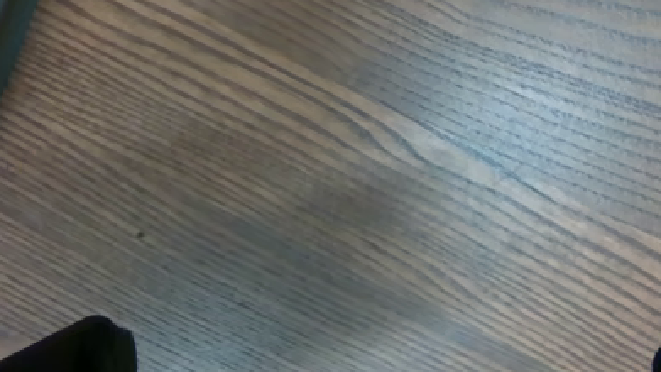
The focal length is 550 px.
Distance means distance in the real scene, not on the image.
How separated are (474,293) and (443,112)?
82 mm

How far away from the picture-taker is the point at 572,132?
0.231 m

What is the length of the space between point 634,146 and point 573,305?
7.6 cm

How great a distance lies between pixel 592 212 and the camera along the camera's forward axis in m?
0.235

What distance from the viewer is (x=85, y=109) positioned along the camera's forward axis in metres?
0.244

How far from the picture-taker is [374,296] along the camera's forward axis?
246 mm

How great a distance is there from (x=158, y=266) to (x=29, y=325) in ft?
0.204

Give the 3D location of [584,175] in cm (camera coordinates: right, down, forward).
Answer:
(11.3, -0.5, 23.3)

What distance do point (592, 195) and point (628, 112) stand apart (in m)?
0.040

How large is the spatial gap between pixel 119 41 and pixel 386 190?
0.130 metres

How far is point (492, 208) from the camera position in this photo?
23.8 cm

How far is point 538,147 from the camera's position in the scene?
233 millimetres

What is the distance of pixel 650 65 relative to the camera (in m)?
0.226

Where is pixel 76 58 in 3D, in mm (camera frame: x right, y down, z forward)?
(-106, -54, 241)

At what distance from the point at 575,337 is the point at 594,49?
12.9 centimetres

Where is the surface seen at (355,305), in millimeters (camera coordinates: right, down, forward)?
(12, 52, 246)

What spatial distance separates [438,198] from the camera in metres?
0.239

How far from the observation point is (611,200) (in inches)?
9.21
